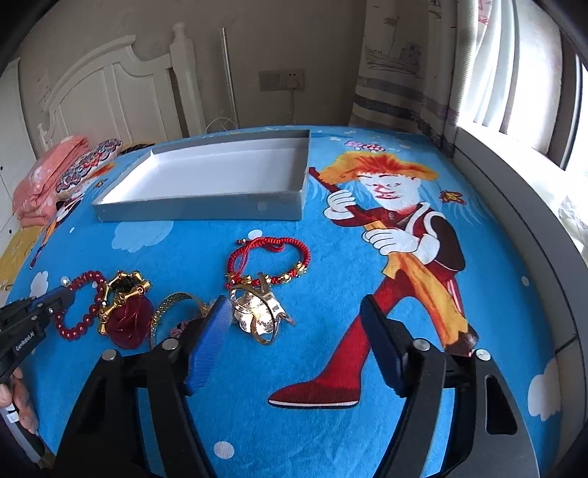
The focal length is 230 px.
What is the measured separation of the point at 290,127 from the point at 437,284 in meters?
0.379

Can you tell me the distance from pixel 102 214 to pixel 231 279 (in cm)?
23.7

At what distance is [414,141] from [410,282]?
0.333 meters

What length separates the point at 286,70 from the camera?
2.265ft

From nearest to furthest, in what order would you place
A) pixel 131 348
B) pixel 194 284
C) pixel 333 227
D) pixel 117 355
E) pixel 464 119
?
1. pixel 117 355
2. pixel 131 348
3. pixel 194 284
4. pixel 333 227
5. pixel 464 119

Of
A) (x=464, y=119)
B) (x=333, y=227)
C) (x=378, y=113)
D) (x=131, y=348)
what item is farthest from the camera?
(x=378, y=113)

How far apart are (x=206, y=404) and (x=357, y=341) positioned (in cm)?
10.4

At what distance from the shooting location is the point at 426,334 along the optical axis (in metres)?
0.127

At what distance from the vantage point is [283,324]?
14.3 centimetres

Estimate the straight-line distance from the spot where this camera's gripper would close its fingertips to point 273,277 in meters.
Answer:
0.038

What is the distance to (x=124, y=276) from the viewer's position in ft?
0.530

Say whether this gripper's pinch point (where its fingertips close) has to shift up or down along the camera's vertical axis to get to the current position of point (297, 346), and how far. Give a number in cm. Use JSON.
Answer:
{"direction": "down", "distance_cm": 2.8}

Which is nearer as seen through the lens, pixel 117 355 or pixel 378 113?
pixel 117 355

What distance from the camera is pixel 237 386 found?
11.4cm

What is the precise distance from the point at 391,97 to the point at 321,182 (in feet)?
1.389

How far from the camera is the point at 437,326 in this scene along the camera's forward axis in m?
0.130

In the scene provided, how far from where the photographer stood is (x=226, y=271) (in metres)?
0.171

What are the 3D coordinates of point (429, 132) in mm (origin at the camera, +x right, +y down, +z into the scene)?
(284, -234, 377)

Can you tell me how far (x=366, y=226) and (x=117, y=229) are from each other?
0.296m

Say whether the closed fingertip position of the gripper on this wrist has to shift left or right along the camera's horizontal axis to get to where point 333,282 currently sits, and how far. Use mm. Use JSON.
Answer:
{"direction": "right", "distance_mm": 26}

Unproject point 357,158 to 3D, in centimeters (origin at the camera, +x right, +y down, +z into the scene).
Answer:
(8.6, -11.7, 29.4)

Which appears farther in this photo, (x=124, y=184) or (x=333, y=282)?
(x=124, y=184)

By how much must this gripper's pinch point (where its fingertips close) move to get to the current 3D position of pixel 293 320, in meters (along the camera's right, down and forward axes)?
(-0.003, 0.015, 0.015)

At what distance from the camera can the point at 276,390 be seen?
4.43 inches

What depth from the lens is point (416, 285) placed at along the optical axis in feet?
0.510

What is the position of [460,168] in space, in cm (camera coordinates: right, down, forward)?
(27.2, -12.2, 28.6)
